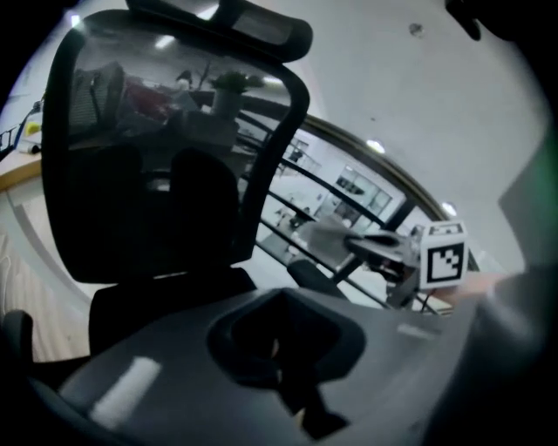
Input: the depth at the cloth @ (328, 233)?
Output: Roughly 24.7 cm
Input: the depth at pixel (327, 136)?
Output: Roughly 46.7 cm
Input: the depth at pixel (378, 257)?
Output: Roughly 16.6 cm
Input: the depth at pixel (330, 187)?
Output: Roughly 54.9 cm
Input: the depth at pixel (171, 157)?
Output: Roughly 16.1 cm
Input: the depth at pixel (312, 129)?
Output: Roughly 48.2 cm
